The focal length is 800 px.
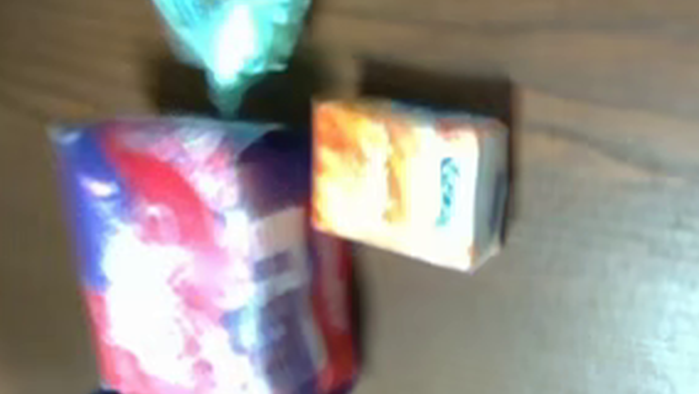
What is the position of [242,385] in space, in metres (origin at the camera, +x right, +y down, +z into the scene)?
(-0.041, 0.076, 0.344)

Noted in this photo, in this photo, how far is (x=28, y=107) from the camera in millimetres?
493

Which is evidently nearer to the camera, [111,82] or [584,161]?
[584,161]

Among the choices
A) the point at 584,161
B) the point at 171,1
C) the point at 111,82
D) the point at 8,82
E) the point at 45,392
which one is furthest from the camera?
the point at 45,392

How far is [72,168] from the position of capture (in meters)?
0.382

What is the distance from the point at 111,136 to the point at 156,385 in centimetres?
11.1

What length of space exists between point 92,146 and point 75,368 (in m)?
0.223

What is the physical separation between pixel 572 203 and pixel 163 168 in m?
0.164

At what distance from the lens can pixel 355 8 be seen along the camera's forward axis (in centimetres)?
32.1

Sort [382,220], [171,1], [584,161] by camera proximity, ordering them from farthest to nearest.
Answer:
[171,1] > [382,220] > [584,161]

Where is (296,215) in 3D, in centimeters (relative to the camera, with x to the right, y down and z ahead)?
(-1.9, 0.7, 33.3)

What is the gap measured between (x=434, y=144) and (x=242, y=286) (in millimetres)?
99

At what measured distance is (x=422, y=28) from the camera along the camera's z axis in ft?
0.994

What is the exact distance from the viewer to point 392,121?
0.294 meters

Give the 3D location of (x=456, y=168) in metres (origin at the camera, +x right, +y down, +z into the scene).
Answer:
(0.038, -0.010, 0.280)

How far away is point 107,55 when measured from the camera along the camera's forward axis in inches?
17.01

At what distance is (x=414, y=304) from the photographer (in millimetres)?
347

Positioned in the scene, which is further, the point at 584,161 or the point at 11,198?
the point at 11,198

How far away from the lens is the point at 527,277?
305mm

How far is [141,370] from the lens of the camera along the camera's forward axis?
1.253 feet

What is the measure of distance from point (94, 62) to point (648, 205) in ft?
0.990

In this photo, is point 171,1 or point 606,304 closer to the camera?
point 606,304

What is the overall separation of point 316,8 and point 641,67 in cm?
14.2
